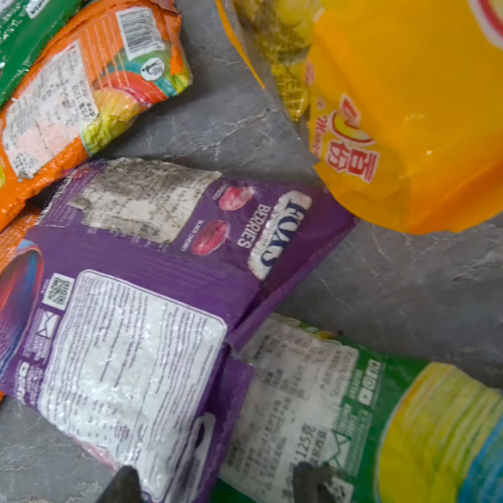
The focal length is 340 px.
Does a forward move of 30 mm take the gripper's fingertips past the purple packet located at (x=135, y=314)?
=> Nope.
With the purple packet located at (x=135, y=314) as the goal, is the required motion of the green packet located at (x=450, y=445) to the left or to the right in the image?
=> Left.
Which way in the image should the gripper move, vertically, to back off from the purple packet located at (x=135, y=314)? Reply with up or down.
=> Down.
